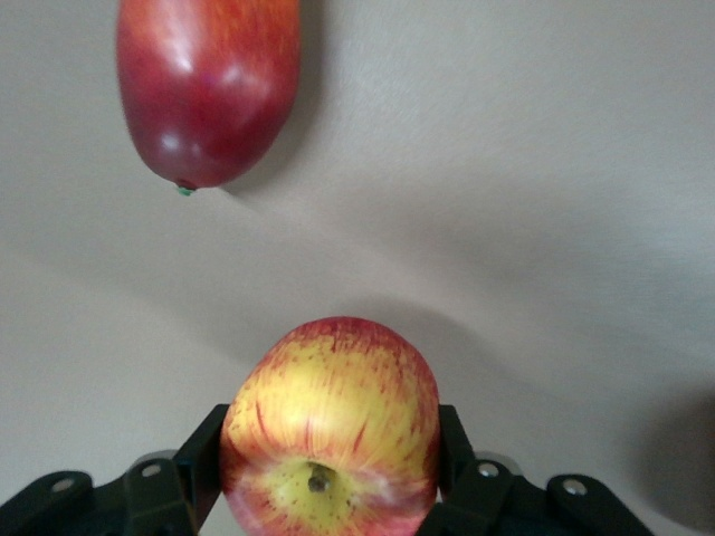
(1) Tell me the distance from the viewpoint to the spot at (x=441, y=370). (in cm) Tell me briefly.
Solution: The camera is 22.0 centimetres from the spot at (x=441, y=370).
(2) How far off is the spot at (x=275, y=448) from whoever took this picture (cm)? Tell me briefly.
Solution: Roughly 12.0 centimetres from the viewpoint.
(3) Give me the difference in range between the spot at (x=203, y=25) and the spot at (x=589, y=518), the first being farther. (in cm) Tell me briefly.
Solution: 4.8 centimetres.
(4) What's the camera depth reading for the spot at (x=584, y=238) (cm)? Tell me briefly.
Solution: I'd estimate 19.0 centimetres.
